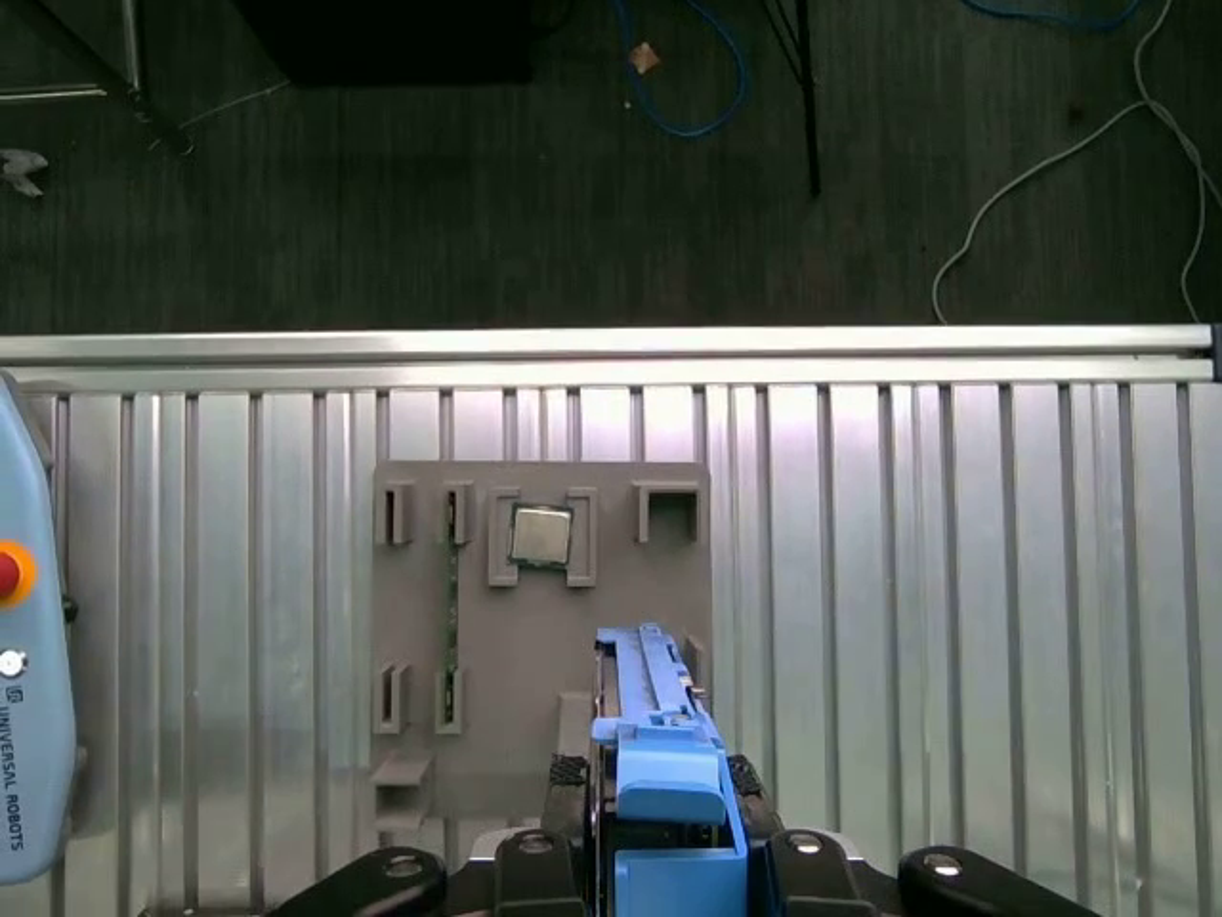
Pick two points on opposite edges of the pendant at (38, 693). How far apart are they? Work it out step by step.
Actual size ≈ 23.5 cm
Opposite edges: (38, 453), (38, 875)
Size in the image = 875 - 453 = 422 px
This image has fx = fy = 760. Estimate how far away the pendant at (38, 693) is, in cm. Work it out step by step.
Depth = focal length * actual size / size in the image = 760 * 23.5 / 422 = 42.3 cm
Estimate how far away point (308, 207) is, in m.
1.29
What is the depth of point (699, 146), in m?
1.31
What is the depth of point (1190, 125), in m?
1.35
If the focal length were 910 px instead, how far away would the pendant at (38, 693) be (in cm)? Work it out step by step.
Depth = focal length * actual size / size in the image = 910 * 23.5 / 422 = 50.7 cm
